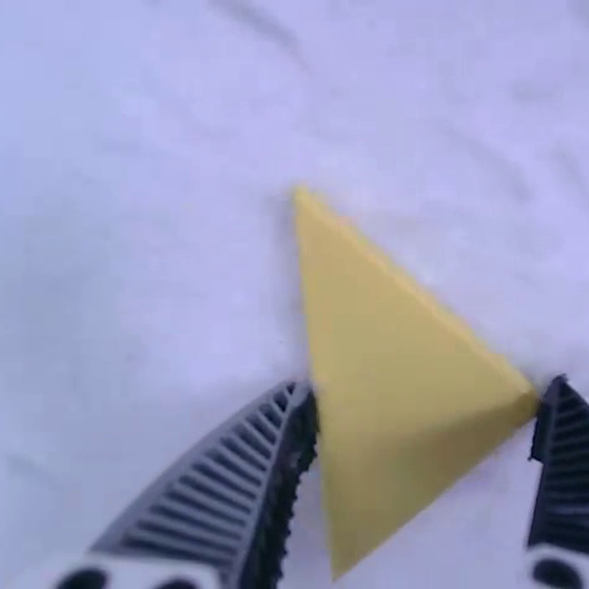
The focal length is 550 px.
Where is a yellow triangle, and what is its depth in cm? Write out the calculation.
Position in the image: (419, 401)
Edge pixels: (316, 383), (506, 363)
Apparent size = sqrt((506 - 316)^2 + (383 - 363)^2) = 191 px
Real size: about 4.0 cm
Distance = focal length * real size / apparent size = 550 * 4.0 / 191 = 11.5 cm
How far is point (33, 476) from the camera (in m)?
0.144
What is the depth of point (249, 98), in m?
0.104
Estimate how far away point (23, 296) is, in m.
0.123
